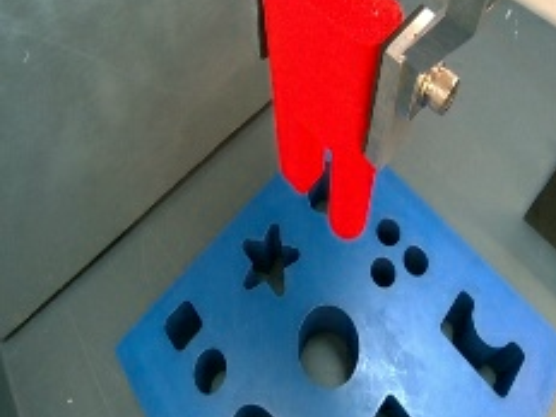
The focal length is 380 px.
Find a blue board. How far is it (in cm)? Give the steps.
Location: (444, 357)
Opposite edges: (145, 318), (540, 318)
Size in the image = 540 - 145 = 395 px
Real size ≈ 28.3 cm
Distance from the camera = focal length × real size / size in the image = 380 × 28.3 / 395 = 27.2 cm
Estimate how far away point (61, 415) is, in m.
0.291
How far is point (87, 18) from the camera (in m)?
0.329
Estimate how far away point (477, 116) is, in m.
0.410
